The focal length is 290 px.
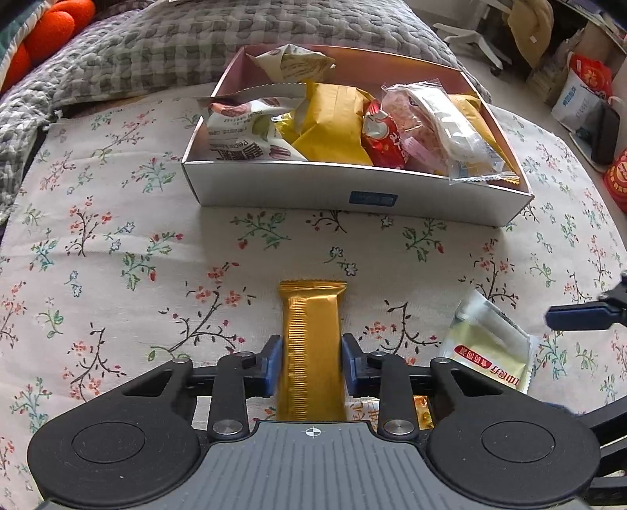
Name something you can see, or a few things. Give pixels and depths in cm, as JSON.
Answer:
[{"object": "gold snack bar", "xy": [312, 345], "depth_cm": 14.2}, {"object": "flowered cloth", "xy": [118, 243], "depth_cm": 18.3}, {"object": "yellow pouch", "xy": [333, 122], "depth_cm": 18.7}, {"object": "white cardboard box", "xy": [274, 188], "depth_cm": 18.7}, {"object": "grey checked quilt", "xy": [157, 47], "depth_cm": 23.4}, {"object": "pink cake", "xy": [428, 128], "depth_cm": 17.8}]

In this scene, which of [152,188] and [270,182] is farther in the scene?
[152,188]

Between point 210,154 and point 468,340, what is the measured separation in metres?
0.208

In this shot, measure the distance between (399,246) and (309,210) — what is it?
0.227 ft

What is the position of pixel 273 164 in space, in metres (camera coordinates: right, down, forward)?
(-0.025, -0.064, 0.166)

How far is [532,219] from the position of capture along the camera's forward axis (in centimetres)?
22.7

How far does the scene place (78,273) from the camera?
6.76 inches

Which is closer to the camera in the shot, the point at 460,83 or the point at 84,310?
the point at 84,310

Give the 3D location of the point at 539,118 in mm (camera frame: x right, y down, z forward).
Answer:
(1146, -779, 1006)

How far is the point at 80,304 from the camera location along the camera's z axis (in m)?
0.162

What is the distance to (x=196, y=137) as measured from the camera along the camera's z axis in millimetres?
176

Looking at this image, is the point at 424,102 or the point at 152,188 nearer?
the point at 424,102

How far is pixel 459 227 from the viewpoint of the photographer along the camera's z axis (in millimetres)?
210

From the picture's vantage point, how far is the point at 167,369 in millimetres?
87

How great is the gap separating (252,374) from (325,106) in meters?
0.188

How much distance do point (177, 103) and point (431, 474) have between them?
0.351 metres

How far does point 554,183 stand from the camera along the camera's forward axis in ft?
0.861

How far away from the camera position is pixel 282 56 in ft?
0.715
